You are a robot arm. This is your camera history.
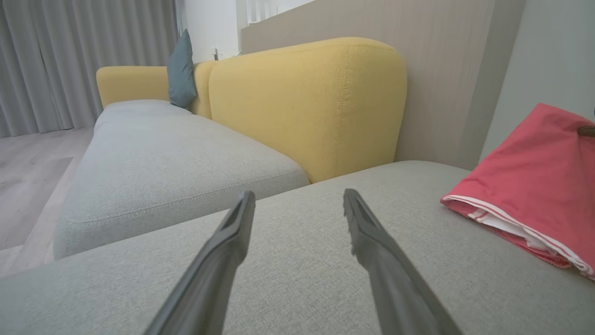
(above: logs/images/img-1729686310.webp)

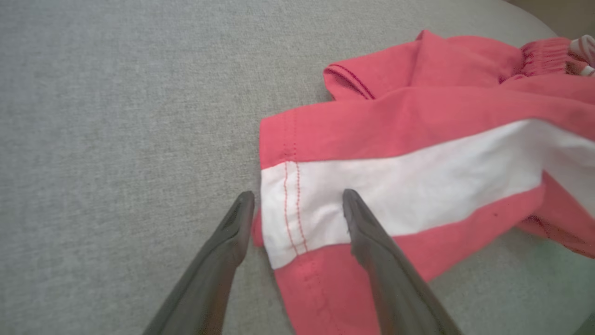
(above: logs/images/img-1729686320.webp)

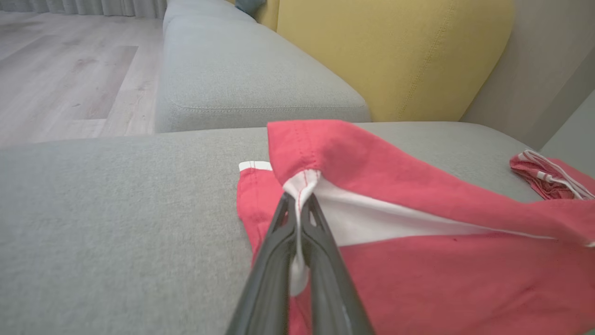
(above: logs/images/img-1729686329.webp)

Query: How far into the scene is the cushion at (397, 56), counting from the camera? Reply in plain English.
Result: 24 in or so.
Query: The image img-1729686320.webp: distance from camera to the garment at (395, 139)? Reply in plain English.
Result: Roughly 4 in.
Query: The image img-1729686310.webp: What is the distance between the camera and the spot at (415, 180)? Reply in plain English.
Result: 18 in, roughly.
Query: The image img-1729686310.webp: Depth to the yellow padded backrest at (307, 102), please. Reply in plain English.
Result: Maybe 26 in.
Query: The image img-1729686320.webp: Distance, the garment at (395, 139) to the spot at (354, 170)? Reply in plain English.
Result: Roughly 1 in in a straight line.
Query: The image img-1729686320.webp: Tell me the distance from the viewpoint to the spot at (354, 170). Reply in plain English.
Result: Close to 4 in.
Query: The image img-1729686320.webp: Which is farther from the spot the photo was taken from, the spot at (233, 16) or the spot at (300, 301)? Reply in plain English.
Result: The more distant is the spot at (233, 16).
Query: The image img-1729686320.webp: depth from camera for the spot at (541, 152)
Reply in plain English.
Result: 4 in, roughly.
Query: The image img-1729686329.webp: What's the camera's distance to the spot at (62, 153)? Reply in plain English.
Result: Its depth is about 10 in.
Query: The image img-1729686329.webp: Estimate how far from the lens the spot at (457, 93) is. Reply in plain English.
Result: The camera is 25 in from the spot at (457, 93).
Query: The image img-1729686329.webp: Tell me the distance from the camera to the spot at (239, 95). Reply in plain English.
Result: I'd say 20 in.
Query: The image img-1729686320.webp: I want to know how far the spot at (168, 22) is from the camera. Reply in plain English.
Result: I'd estimate 6 in.
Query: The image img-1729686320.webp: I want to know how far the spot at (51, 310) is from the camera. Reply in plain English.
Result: Approximately 3 in.
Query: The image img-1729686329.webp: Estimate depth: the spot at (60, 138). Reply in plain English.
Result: I'd say 32 in.
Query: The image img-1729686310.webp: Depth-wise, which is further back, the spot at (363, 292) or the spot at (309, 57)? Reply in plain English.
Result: That's the spot at (309, 57).
